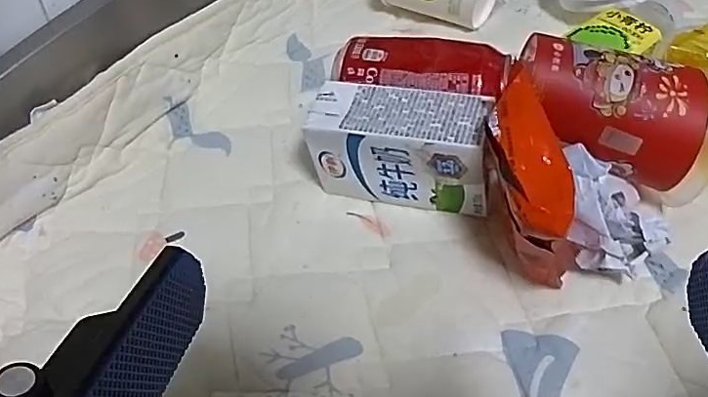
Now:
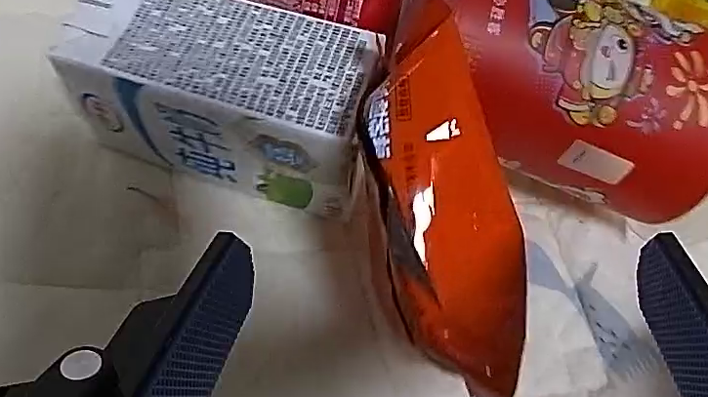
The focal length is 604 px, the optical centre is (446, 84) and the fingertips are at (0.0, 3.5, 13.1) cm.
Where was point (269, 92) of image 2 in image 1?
[437, 130]
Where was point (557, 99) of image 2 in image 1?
[591, 102]
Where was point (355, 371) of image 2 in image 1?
[497, 298]
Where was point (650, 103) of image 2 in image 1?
[646, 103]
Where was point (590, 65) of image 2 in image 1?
[608, 84]
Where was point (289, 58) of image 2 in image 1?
[445, 113]
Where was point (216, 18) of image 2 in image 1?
[400, 99]
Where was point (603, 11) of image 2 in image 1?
[616, 57]
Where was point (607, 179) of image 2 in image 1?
[629, 152]
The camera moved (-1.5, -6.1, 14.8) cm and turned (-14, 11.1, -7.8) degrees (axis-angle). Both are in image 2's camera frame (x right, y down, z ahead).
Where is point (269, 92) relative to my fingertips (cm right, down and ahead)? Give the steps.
In image 1: (437, 130)
Lens distortion: small
Without the rotation = (437, 130) rotated by (14, -11.1, 7.8) degrees = (321, -29)
Parallax in y = -29 - 92 = -121 px
Pixels from centre = -29 - 84 = -113 px
Depth = (focal length · move down - pixels from centre · move ahead) / parallax = (604 · (-6.1) - (-113) · 14.8) / (-121) = (-3684.4 - (-1672.4)) / (-121) = -2012 / (-121) = 16.6 cm
Right of the camera = (x - centre x) · depth / focal length = (269 - 446) · 16.6 / 604 = -4.9 cm
Down from the camera = (y - centre y) · depth / focal length = (92 - 84) · 16.6 / 604 = 0.2 cm
Offset = (right, down, depth) - fingertips = (-4.9, 0.2, 16.6) - (0.0, 3.5, 13.1) = (-4.9, -3.3, 3.5) cm
Between the fingers? no
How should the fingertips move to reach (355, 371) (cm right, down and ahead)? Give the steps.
In image 1: (497, 298)
Lens distortion: large, but it mostly cancels out here
Without the rotation = (497, 298) rotated by (14, -11.1, 7.8) degrees = (361, 140)
Parallax in y = 140 - 371 = -231 px
Pixels from centre = 140 - 84 = 56 px
Depth = (focal length · move down - pixels from centre · move ahead) / parallax = (604 · (-6.1) - 56 · 14.8) / (-231) = (-3684.4 - 828.8) / (-231) = -4513.2 / (-231) = 19.5 cm
Right of the camera ≈ -3.2 cm
Down from the camera ≈ 10.2 cm
Offset = (right, down, depth) - fingertips = (-3.2, 10.2, 19.5) - (0.0, 3.5, 13.1) = (-3.2, 6.7, 6.4) cm
Between the fingers? no
